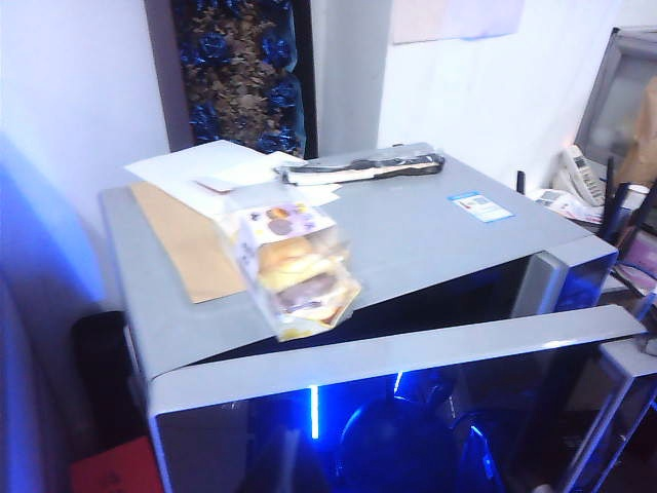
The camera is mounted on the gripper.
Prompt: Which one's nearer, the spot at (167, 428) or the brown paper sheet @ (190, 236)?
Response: spot at (167, 428)

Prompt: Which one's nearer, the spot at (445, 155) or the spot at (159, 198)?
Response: spot at (159, 198)

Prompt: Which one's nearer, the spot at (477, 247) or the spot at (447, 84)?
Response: spot at (477, 247)

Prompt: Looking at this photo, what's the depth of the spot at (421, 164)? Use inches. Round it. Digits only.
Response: 23

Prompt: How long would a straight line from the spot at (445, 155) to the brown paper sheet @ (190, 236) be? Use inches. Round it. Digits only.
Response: 15

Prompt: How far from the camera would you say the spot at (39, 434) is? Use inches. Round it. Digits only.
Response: 26

